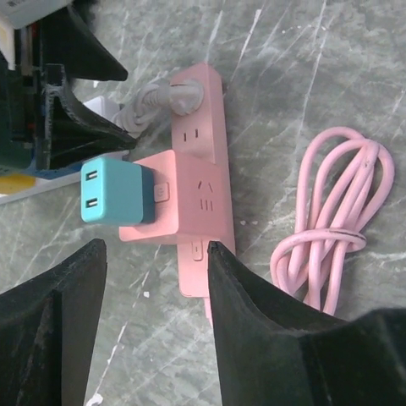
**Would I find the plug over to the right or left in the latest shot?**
left

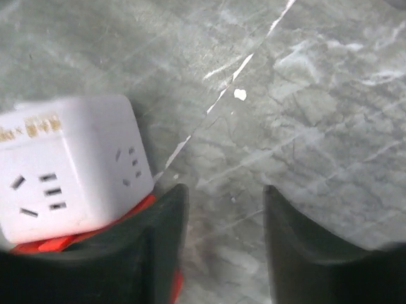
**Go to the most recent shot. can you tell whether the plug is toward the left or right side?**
left

